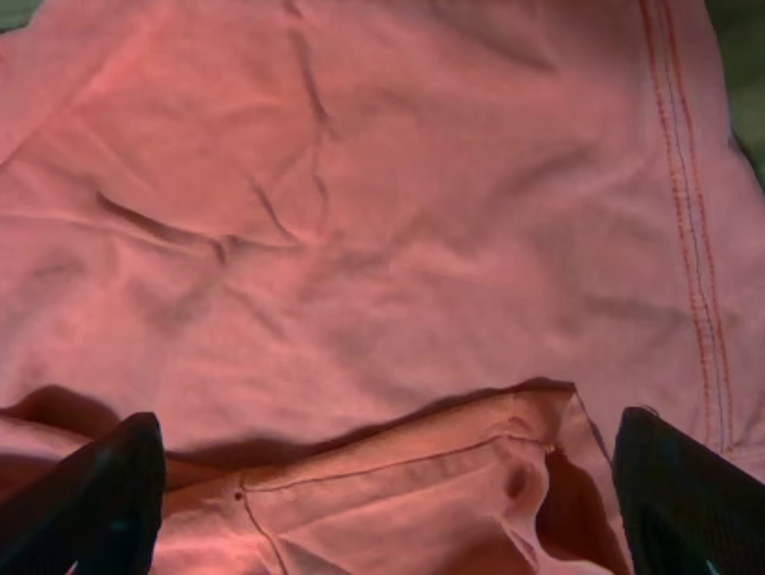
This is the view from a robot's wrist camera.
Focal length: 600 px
Query: how much do i slide the jaws over and up or down so they're lined up on the stitched hem at (680, 187)
In m, please. Leave out the unit. Use signs: + is left and down.
Result: (-0.098, -0.004)
Query: Along the tool's pointing axis, how far past the tip is the stitched hem at (680, 187) (m)? Leave out the unit.
Result: 0.117
